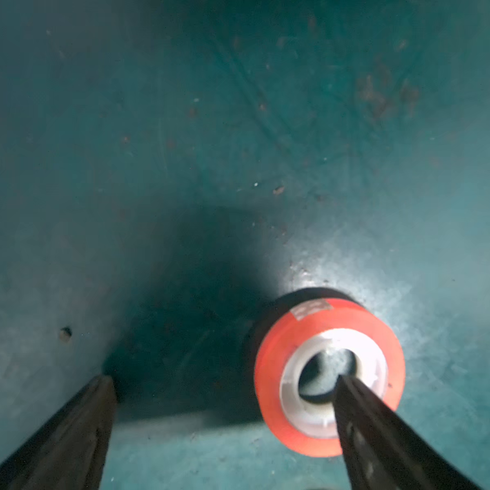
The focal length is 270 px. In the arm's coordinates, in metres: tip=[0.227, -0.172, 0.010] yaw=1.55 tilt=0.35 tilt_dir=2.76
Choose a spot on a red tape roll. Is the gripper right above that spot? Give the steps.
Red tape roll: at (269, 370)
Where the gripper would land: (225, 389)
Error right in the picture ≈ 0.014 m
Error up in the picture ≈ 0.010 m
Picture right, in the arm's axes = (cos(yaw), sin(yaw)) = (cos(1.55), sin(1.55)) = (0.021, 1.000)
Picture up, in the arm's axes = (-sin(yaw), cos(yaw)) = (-1.000, 0.021)
Move = error right * picture right + error up * picture up = 0.014 * (0.021, 1.000) + 0.010 * (-1.000, 0.021) = (-0.010, 0.014) m
New position = tip + move = (0.227, -0.172) + (-0.010, 0.014) = (0.217, -0.158) m
Distance to move = sqrt((-0.010)^2 + 0.014^2) = 0.017 m
Lined up (within 0.02 m)? 0.017 < 0.02, so yes
